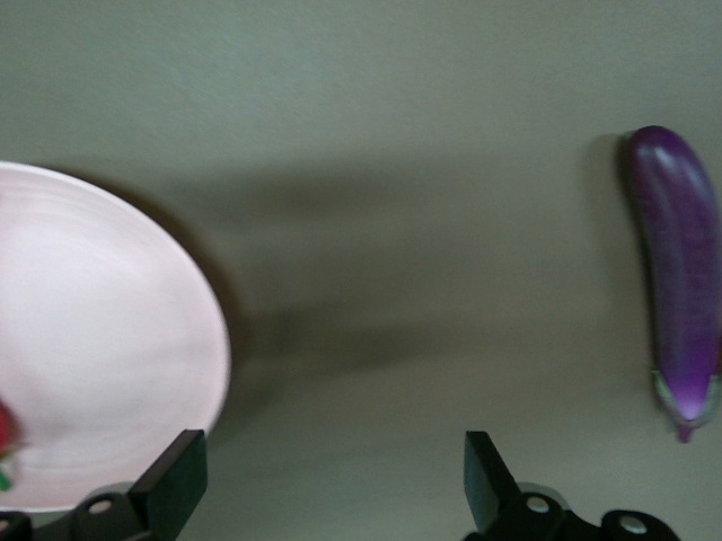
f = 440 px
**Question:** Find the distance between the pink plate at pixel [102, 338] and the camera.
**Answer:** approximately 0.248 metres

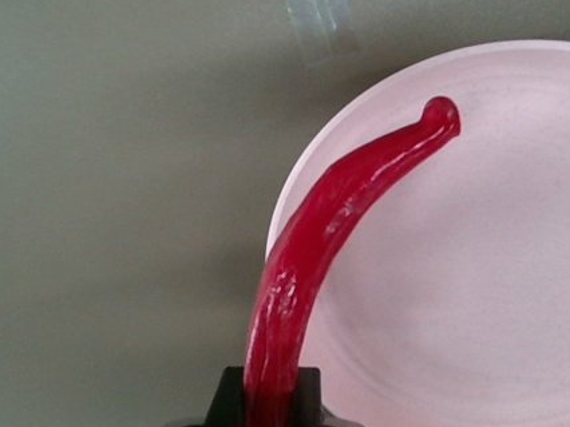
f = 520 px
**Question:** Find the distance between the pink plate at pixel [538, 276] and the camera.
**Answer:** approximately 0.225 metres

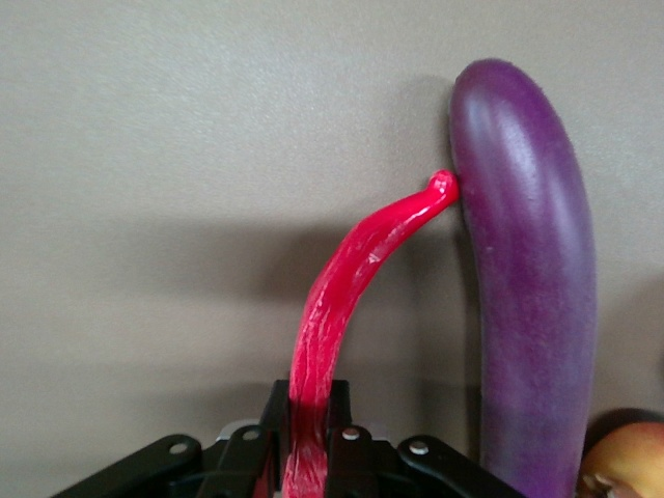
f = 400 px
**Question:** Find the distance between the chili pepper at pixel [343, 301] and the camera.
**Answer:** approximately 0.142 metres

